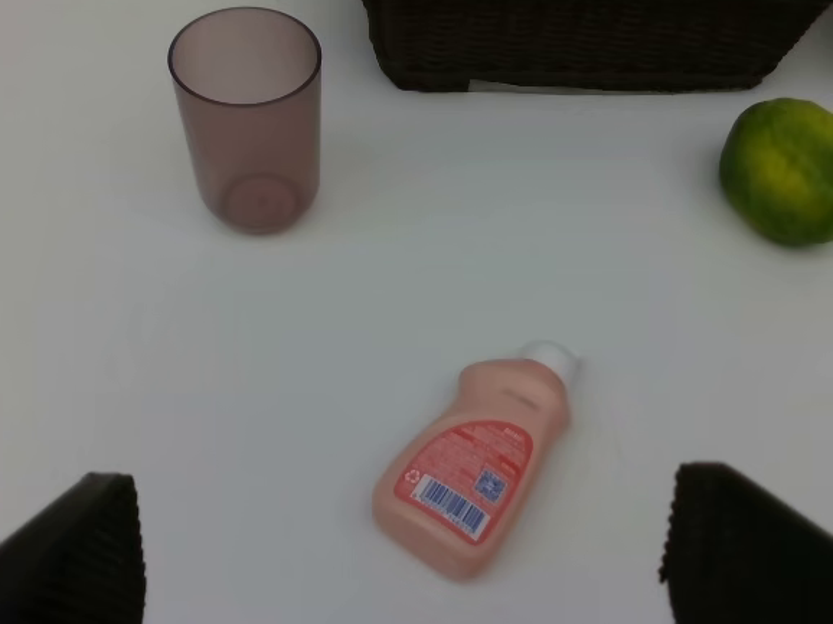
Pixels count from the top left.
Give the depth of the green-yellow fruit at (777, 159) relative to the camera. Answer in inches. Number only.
17.7
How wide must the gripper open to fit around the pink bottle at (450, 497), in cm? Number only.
4.6
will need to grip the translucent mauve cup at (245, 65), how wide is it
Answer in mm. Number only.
63
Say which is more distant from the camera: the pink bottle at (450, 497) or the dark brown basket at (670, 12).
dark brown basket
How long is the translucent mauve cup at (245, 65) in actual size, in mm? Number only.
111
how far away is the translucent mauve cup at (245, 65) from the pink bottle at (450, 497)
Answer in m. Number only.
0.233
